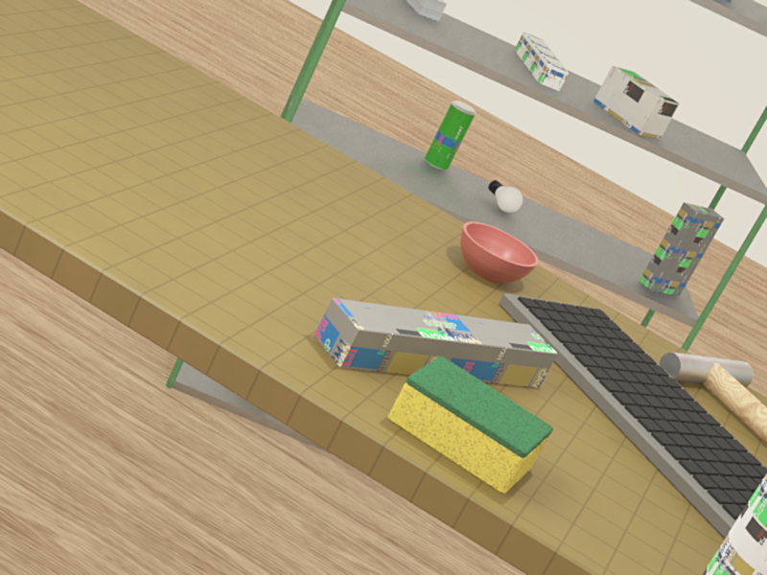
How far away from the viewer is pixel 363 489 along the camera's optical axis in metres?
2.980

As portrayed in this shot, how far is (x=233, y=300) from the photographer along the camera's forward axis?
118.9 centimetres

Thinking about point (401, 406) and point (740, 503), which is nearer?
point (401, 406)

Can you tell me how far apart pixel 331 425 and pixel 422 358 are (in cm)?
13.2

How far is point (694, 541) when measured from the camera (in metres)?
1.170

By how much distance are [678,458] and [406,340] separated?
25.5cm

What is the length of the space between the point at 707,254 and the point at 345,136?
113.51 inches

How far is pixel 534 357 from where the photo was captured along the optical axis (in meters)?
1.274

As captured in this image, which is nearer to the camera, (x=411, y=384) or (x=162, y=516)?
(x=411, y=384)

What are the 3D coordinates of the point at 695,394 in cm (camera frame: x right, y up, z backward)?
(29.6, -10.1, -145.1)

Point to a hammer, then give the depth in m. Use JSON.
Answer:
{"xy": [721, 384], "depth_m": 1.452}

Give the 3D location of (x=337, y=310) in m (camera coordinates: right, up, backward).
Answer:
(-0.035, -0.017, -1.175)

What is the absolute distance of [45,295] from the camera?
3106mm

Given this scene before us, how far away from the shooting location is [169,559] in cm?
250.3

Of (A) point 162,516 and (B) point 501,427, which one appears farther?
(A) point 162,516

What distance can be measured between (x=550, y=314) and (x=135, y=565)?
1241mm

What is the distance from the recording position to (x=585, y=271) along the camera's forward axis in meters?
2.880

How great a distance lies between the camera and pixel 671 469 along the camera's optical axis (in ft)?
4.084

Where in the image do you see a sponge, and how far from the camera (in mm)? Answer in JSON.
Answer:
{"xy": [470, 424], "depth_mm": 1097}
